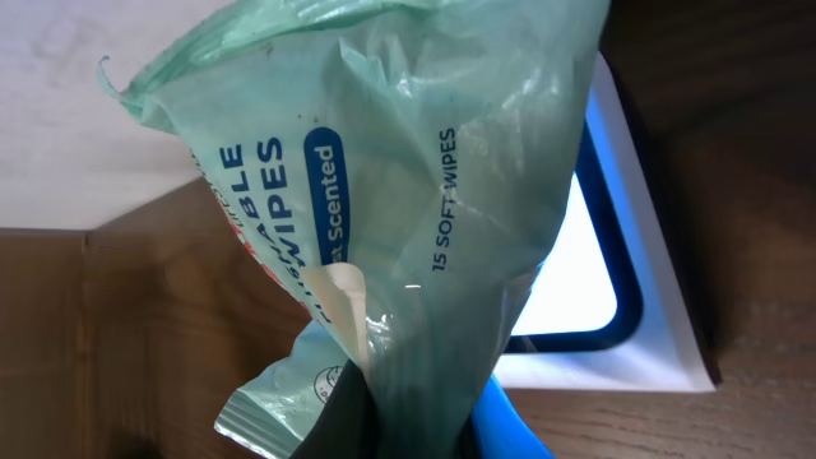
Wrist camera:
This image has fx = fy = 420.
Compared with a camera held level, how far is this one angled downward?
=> Roughly 51 degrees
